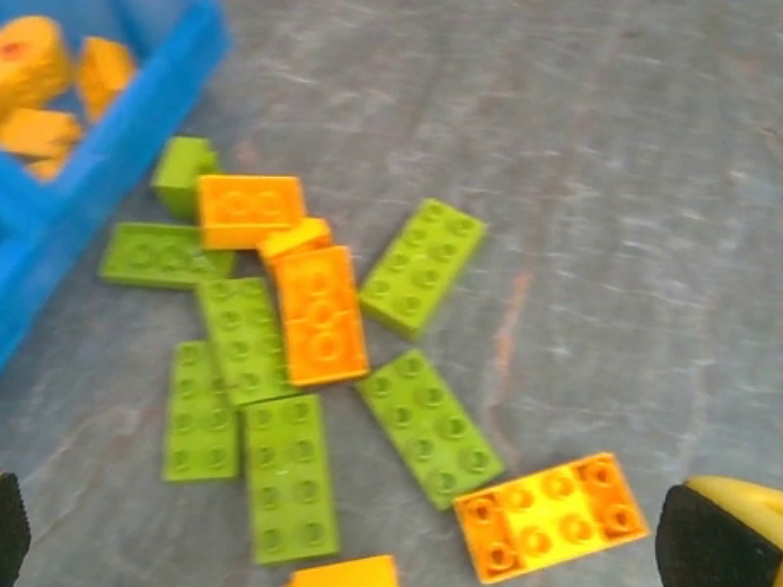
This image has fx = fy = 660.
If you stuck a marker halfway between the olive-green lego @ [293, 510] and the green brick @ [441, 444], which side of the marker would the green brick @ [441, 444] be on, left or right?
right
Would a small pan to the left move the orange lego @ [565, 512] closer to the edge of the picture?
yes
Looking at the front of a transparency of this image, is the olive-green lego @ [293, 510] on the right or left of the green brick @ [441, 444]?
left
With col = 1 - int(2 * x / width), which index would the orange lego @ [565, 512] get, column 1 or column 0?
column 0
